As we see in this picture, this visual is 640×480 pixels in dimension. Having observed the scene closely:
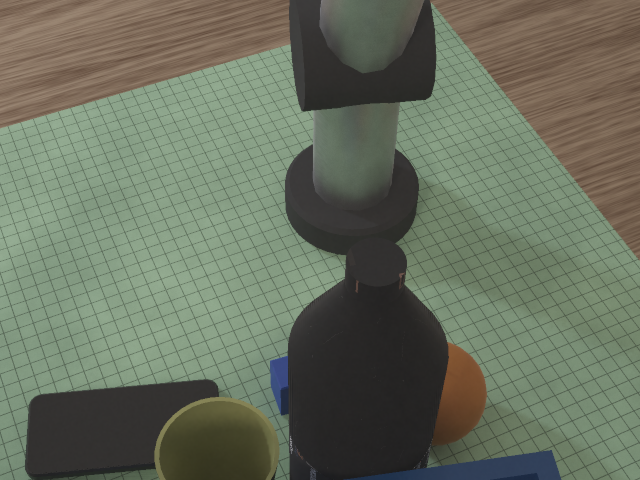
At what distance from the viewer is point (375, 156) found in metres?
0.848

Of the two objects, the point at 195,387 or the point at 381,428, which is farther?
the point at 195,387

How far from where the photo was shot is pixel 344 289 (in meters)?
0.526

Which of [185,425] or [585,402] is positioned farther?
[585,402]

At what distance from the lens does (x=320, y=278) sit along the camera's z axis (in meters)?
0.893

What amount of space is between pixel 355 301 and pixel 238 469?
281 millimetres

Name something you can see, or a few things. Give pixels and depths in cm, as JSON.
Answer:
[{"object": "bottle", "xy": [364, 372], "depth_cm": 53.6}]

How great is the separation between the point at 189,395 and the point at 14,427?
13.4 cm

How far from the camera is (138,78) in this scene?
2.106 m

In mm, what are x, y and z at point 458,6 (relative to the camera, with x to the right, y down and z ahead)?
(297, -501, 2260)

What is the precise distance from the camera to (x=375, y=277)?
0.507m

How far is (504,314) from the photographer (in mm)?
872

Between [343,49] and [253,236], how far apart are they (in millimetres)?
238

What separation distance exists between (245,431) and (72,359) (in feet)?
0.634

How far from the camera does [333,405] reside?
54.9 cm

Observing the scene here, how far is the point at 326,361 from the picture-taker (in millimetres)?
543

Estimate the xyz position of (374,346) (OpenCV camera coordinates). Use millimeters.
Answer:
(27, 54, 530)

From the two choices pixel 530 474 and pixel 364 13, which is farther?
pixel 364 13
